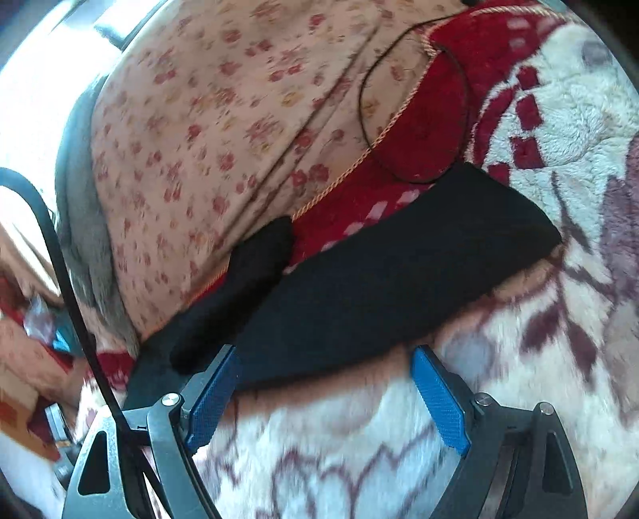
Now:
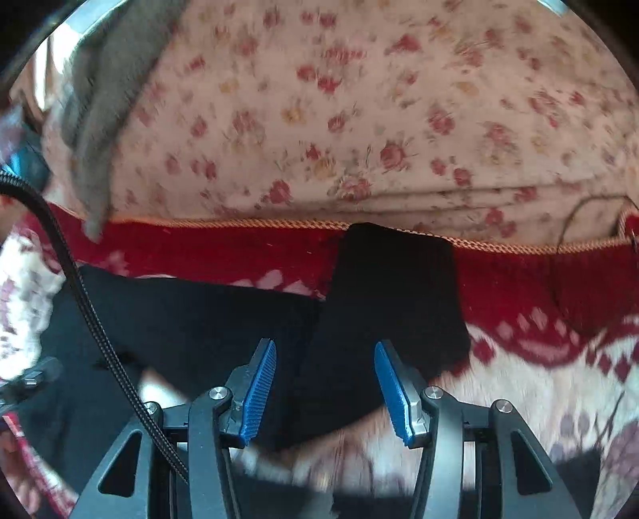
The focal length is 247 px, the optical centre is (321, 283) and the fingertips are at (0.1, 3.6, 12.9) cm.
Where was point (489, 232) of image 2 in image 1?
[310, 189]
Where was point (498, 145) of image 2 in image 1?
[262, 137]
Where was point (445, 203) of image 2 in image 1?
[258, 203]
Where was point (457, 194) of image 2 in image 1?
[259, 192]
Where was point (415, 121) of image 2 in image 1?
[215, 176]
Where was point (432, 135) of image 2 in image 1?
[226, 174]
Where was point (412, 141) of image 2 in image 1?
[221, 186]
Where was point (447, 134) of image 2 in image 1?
[232, 166]
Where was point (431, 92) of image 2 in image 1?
[213, 148]
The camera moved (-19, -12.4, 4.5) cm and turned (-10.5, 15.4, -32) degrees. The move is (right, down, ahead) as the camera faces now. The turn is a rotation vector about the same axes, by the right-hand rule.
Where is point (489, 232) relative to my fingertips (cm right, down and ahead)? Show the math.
Match in image 1: (310, 189)
Lens distortion: too large to triangulate
Depth by eye ≈ 21.6 cm
Right of the camera ≈ 17.9 cm
Down from the camera ≈ -5.4 cm
From the fingertips = (right, down, depth) - fingertips = (17.9, -5.4, 21.6) - (0.1, 3.6, 12.9) = (17.8, -9.0, 8.7) cm
Between the fingers? no
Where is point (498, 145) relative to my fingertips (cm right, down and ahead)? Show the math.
Match in image 1: (262, 137)
Lens distortion: too large to triangulate
Depth by eye ≈ 16.9 cm
Right of the camera ≈ 17.5 cm
Down from the camera ≈ -13.7 cm
From the fingertips = (right, down, depth) - fingertips = (17.5, -13.7, 16.9) - (0.1, 3.6, 12.9) = (17.4, -17.3, 4.0) cm
Between the fingers? no
